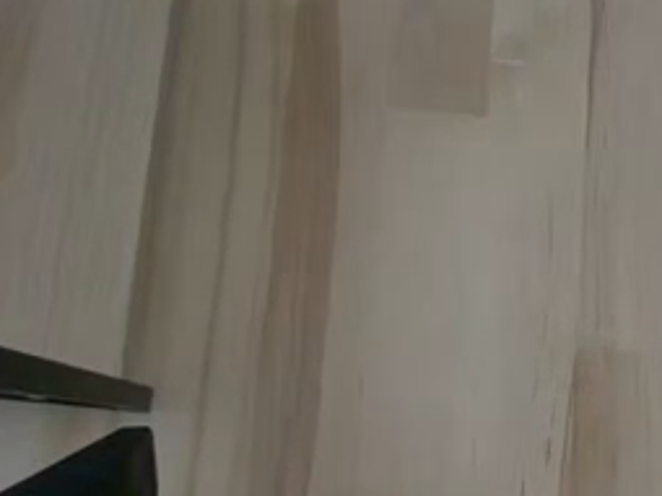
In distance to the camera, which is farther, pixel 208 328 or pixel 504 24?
pixel 504 24

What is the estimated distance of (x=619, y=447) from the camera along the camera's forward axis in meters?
0.352

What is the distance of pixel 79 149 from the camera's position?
1.150 ft

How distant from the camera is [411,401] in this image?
362mm

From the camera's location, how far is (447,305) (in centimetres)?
37.2

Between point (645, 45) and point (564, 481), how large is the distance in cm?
20.7

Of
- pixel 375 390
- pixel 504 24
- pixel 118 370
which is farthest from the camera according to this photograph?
pixel 504 24

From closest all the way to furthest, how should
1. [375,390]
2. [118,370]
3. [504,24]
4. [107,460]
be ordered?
[107,460] < [118,370] < [375,390] < [504,24]

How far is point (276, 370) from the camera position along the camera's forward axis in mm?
368

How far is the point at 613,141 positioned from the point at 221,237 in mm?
185

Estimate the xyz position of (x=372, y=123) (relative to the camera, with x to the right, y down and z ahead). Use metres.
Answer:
(0.020, -0.057, 0.395)

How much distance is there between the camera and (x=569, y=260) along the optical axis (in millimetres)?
375

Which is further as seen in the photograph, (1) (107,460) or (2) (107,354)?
(2) (107,354)

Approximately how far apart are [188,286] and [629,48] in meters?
0.234

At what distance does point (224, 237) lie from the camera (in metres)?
0.385

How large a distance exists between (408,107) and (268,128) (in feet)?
0.215

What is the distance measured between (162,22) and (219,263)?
0.342 feet

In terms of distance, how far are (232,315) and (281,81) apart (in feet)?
0.369

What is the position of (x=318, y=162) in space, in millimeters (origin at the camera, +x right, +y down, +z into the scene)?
(-5, -38, 392)

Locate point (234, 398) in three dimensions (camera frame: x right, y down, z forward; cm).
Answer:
(-4.2, 6.6, 36.6)

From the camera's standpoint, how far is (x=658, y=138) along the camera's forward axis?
387 mm

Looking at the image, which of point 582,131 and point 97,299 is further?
point 582,131

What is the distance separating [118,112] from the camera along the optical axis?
0.354 meters
